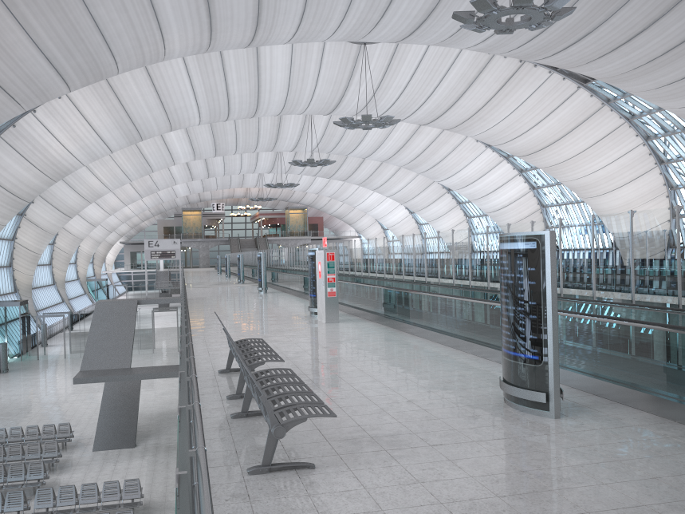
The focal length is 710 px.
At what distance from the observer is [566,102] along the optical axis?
1865 inches

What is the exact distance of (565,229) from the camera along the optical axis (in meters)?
11.7

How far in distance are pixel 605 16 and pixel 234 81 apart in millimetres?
22273

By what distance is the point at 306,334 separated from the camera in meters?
15.2

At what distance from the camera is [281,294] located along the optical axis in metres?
31.5

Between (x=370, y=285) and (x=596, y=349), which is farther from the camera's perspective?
(x=370, y=285)

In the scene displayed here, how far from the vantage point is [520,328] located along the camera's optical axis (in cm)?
736

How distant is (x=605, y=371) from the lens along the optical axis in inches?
317

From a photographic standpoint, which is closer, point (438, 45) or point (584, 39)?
point (584, 39)

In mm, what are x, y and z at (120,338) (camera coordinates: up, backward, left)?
(-3080, -27034, 8427)

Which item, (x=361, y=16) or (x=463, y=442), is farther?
(x=361, y=16)

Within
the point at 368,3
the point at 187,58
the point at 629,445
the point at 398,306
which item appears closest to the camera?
the point at 629,445

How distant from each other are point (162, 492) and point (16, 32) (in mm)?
16248

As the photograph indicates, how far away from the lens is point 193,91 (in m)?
43.4

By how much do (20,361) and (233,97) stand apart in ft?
76.0

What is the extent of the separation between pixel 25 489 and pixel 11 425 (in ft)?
30.8

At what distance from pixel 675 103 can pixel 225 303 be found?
2643 cm

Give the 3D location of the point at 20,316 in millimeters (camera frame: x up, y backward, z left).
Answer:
(-4062, -48696, 22011)

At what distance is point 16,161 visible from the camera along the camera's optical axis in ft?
137

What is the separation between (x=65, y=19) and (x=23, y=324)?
29565mm

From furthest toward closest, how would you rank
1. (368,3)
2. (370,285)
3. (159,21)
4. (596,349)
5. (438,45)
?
(438,45), (368,3), (159,21), (370,285), (596,349)

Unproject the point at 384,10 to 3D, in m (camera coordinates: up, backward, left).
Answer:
(10.52, -30.23, -1.81)

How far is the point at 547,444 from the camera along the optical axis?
241 inches
